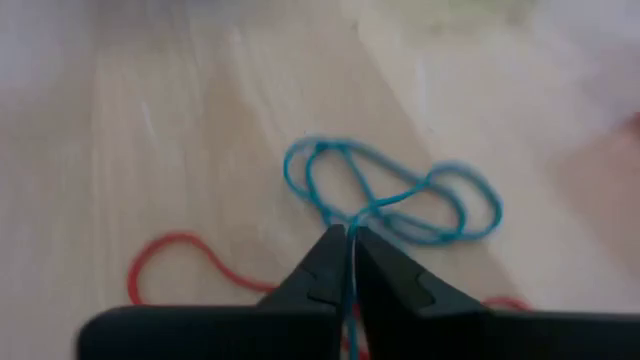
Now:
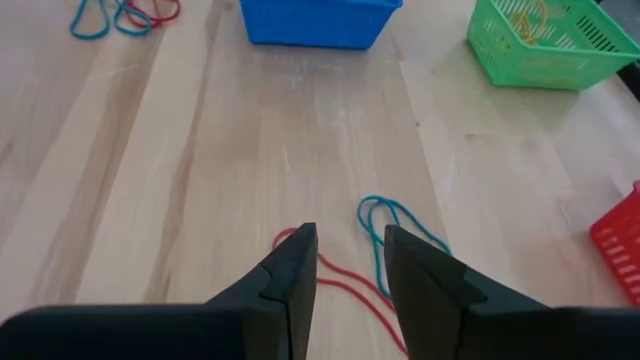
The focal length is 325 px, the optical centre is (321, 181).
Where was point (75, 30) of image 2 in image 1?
out of view
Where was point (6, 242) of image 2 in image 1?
out of view
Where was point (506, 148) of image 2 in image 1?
[488, 31]
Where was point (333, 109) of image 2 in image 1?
[221, 33]
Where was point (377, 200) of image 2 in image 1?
[316, 147]
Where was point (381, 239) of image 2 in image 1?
[335, 212]
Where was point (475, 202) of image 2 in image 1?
[469, 112]
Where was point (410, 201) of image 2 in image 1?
[370, 135]
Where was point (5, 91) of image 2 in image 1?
out of view
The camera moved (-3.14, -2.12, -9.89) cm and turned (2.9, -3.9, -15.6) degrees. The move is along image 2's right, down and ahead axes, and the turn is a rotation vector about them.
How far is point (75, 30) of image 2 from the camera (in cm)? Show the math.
Same point in image 1: out of view, so can't triangulate
Depth ≈ 28.4 cm
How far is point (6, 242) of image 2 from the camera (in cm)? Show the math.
Same point in image 1: out of view, so can't triangulate
Depth ≈ 18.4 cm
